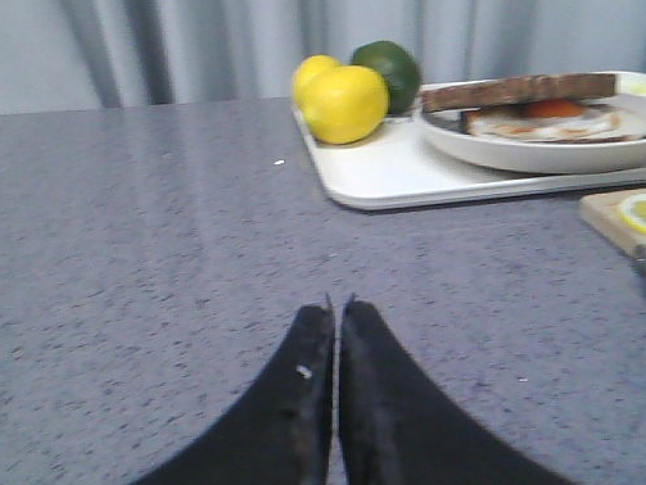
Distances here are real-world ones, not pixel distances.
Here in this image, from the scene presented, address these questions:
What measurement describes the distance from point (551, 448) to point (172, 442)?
0.14 metres

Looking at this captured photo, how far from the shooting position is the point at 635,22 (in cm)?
71.9

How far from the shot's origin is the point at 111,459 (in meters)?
0.24

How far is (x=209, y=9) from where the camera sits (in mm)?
657

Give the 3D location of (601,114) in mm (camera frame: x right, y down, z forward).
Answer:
(210, -96, 469)

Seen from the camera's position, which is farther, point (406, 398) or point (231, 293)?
point (231, 293)

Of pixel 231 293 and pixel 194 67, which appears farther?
pixel 194 67

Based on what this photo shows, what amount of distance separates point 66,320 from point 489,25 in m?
0.56

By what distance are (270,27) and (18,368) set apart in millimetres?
469

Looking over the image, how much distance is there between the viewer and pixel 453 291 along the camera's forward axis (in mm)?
323

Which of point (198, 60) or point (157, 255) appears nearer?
point (157, 255)

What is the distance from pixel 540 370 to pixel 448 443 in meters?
0.21

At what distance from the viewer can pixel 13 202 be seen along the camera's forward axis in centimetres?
45.6

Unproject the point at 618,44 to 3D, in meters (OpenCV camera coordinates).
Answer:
(0.351, -0.236, 0.734)

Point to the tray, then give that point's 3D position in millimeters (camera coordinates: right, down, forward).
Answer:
(391, 180), at (49, -45, 451)

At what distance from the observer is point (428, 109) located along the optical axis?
49.5 centimetres

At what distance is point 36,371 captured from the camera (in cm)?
28.7

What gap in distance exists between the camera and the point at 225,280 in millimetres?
345
